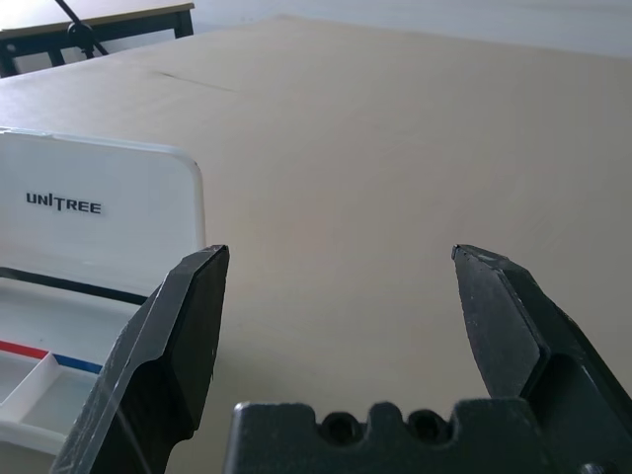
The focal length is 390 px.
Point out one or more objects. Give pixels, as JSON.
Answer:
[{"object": "lid", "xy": [100, 211]}]

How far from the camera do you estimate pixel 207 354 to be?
0.10 metres

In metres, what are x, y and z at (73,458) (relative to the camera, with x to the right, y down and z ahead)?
(-0.037, 0.035, 0.061)

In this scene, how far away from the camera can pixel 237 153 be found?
0.42 metres

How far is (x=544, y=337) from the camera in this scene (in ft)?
0.26

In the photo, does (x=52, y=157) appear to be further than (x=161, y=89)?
No

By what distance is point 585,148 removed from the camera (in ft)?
1.41

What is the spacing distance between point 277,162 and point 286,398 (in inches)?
10.28

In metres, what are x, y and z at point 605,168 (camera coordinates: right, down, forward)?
(0.300, -0.070, 0.393)

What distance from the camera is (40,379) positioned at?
196 mm

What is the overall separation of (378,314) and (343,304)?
23mm

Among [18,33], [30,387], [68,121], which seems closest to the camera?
[30,387]

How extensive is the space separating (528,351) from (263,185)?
12.21 inches

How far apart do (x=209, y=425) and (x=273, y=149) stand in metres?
0.30

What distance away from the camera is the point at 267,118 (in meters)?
0.50

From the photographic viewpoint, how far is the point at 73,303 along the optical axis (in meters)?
0.24

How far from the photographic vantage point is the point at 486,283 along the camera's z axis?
101mm

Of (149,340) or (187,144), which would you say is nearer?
(149,340)
